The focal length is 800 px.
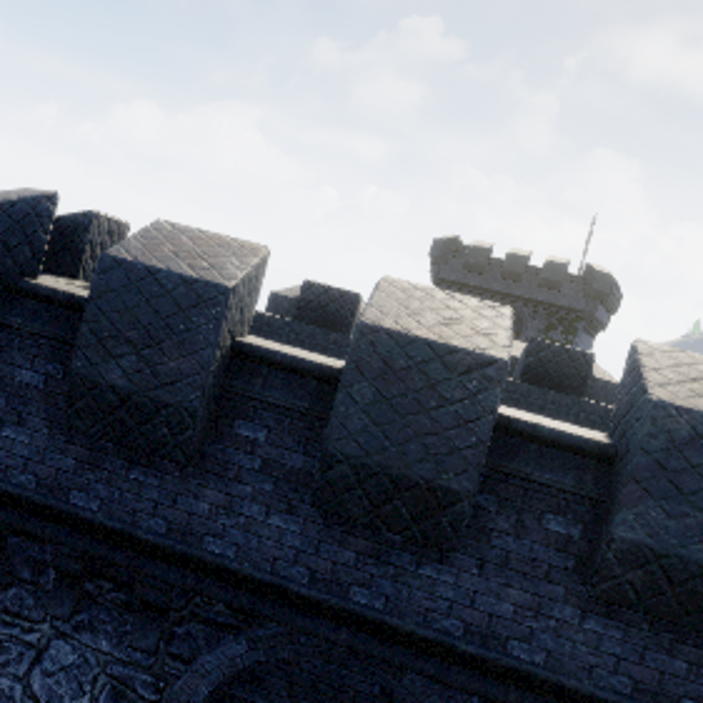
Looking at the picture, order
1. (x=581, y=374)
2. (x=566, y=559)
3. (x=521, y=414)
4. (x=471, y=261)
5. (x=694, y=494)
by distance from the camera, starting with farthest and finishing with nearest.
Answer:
(x=471, y=261)
(x=581, y=374)
(x=521, y=414)
(x=566, y=559)
(x=694, y=494)

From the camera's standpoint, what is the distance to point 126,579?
8.50 meters

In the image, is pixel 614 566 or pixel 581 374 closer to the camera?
pixel 614 566

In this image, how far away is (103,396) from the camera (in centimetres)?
751

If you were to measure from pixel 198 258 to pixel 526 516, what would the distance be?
12.8 feet

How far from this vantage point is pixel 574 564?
7561 millimetres

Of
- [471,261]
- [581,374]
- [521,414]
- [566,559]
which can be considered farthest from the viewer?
[471,261]

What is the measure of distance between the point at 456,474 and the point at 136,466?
10.4 ft

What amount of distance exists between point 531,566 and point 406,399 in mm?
1955

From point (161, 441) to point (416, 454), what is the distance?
2419 millimetres

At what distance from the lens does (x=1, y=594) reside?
28.4 feet

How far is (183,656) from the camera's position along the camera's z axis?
8444 mm

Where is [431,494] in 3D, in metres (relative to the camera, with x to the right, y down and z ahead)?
(0.66, 1.25, 7.21)

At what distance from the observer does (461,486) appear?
23.4 ft

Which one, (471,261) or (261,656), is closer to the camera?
(261,656)

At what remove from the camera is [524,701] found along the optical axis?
7.70m

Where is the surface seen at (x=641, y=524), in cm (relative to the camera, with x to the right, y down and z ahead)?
(234, 141, 700)

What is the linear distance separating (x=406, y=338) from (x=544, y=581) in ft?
8.36

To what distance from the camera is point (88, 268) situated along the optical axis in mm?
10661

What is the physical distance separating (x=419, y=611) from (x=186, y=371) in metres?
3.12

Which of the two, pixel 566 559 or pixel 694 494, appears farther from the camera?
pixel 566 559

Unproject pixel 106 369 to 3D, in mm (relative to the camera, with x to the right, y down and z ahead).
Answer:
(-2365, 173, 7434)

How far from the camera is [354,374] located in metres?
7.20
